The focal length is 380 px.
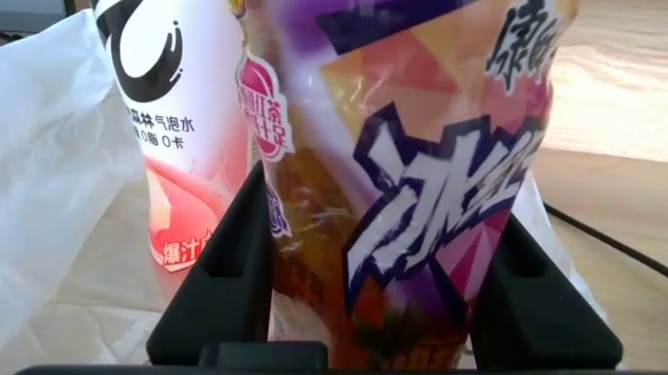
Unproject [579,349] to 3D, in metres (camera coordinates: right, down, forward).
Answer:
(0.043, 0.028, 0.065)

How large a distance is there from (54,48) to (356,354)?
0.625 feet

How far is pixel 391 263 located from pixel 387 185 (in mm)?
17

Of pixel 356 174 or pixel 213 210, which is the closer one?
pixel 356 174

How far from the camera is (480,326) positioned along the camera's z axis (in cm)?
8.5

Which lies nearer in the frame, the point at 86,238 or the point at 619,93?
the point at 86,238

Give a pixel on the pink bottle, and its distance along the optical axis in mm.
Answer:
(172, 146), 130 mm

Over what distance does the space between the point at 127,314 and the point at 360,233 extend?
160 mm

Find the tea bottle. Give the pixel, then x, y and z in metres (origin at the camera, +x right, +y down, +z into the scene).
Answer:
(429,181), at (0.015, -0.001, 0.060)

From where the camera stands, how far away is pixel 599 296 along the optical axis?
0.693ft

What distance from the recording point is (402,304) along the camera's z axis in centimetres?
7.5

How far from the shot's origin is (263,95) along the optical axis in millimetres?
61

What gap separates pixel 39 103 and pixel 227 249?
140mm

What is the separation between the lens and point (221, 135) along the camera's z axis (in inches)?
5.07

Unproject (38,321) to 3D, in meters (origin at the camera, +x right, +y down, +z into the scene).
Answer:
(-0.125, 0.057, 0.160)

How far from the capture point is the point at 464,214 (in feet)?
0.216

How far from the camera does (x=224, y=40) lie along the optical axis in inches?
4.44

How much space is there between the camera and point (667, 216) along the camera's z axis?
0.936ft

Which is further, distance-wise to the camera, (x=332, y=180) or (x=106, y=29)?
(x=106, y=29)

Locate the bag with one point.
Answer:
(39, 204)
